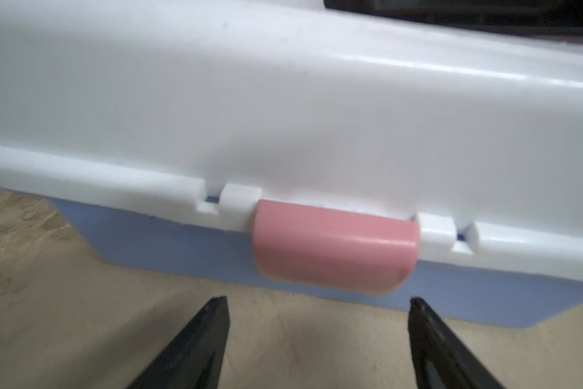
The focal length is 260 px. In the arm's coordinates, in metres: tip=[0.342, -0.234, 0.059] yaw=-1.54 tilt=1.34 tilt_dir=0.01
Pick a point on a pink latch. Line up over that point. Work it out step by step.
Pink latch: at (335, 251)
Going straight down, the gripper lands at: (315, 314)
Error right in the picture: about 0.003 m
Error up in the picture: about 0.004 m
Picture right, in the arm's axes = (cos(yaw), sin(yaw)) = (cos(-1.54), sin(-1.54)) = (0.031, -1.000)
Picture up, in the arm's axes = (-sin(yaw), cos(yaw)) = (1.000, 0.031)
Move = error right * picture right + error up * picture up = 0.003 * (0.031, -1.000) + 0.004 * (1.000, 0.031) = (0.004, -0.003) m
New position = tip + move = (0.342, -0.234) + (0.004, -0.003) = (0.346, -0.237) m
Length of the move = sqrt(0.004^2 + (-0.003)^2) = 0.005 m
Lined up before the move (within 0.02 m)? 0.005 < 0.02, so yes
